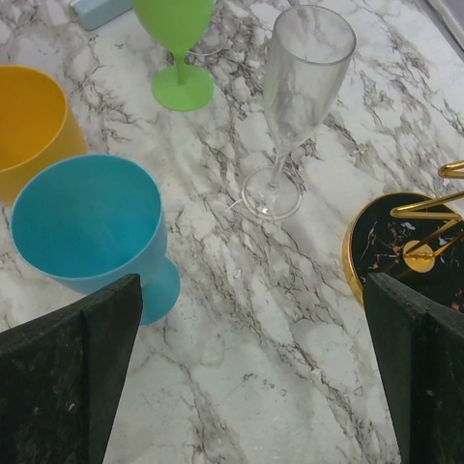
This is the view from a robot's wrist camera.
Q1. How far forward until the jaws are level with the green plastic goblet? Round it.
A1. roughly 29 cm

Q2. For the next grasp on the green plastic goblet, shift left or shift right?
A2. left

